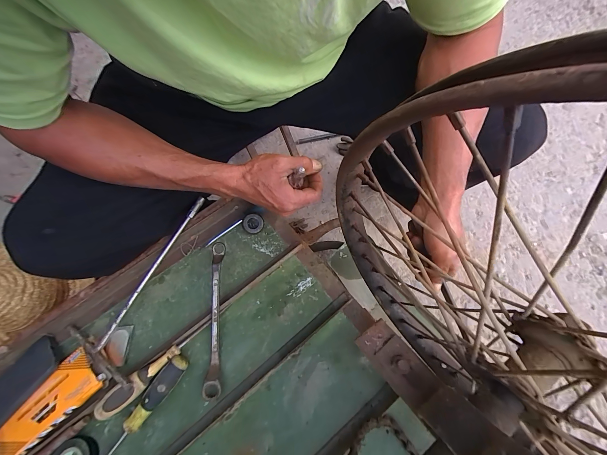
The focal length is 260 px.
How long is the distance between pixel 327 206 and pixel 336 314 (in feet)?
1.511

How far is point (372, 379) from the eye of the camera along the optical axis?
0.346 metres

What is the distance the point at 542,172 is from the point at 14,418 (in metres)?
1.358

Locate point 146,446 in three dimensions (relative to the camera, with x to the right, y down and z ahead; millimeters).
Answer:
(-213, 298, 348)

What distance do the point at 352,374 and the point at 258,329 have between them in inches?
5.89

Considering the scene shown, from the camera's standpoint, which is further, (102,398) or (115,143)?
(102,398)

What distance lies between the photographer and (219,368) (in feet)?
1.234

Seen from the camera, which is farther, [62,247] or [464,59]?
[62,247]

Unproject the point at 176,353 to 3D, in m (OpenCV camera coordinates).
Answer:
(-0.189, 0.187, 0.382)

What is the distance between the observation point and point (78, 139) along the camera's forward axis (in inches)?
11.60

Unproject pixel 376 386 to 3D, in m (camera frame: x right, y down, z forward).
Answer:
(0.097, 0.212, 0.342)

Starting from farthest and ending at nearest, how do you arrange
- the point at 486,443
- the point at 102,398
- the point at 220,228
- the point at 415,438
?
the point at 220,228, the point at 102,398, the point at 415,438, the point at 486,443

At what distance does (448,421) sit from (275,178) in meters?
0.300

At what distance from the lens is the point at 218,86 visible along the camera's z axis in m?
0.293

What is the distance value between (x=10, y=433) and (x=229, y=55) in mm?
587

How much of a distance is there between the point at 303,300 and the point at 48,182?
1.425ft

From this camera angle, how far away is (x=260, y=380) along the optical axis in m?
0.353

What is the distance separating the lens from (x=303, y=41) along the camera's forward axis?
0.890 ft

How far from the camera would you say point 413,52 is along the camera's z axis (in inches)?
16.11

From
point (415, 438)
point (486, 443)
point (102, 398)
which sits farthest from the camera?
point (102, 398)

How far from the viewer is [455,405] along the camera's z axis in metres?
0.211

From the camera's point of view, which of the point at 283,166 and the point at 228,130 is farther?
the point at 228,130

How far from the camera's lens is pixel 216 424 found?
1.109 ft
